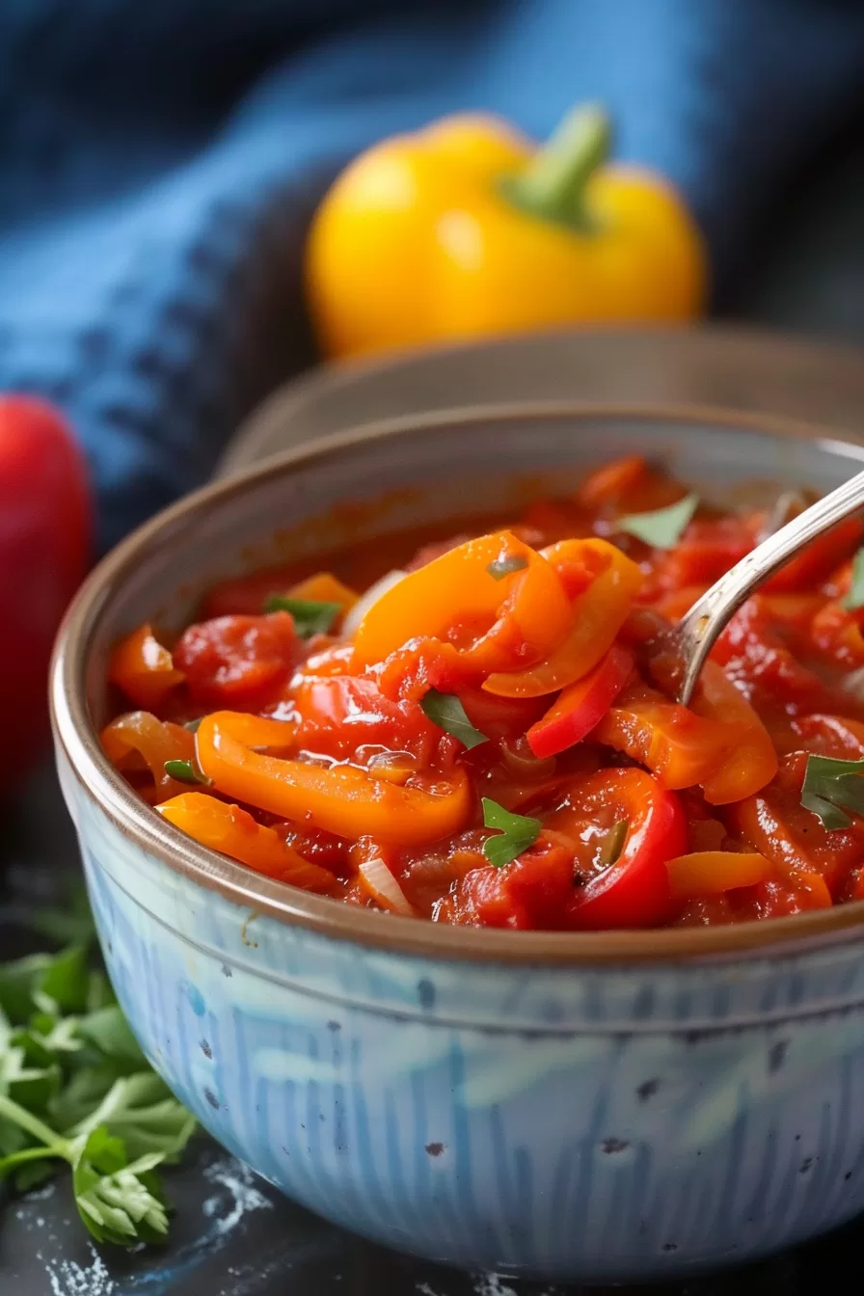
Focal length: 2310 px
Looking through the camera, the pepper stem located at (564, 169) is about 0.60 metres away.
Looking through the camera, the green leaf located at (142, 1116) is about 0.33 metres away.
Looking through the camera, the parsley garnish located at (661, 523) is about 0.37 metres away.
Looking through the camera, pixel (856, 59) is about 0.72 metres away.
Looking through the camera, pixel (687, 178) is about 0.65 metres away.
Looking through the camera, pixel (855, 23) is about 0.73 metres away.
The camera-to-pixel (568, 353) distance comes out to 0.50 metres.
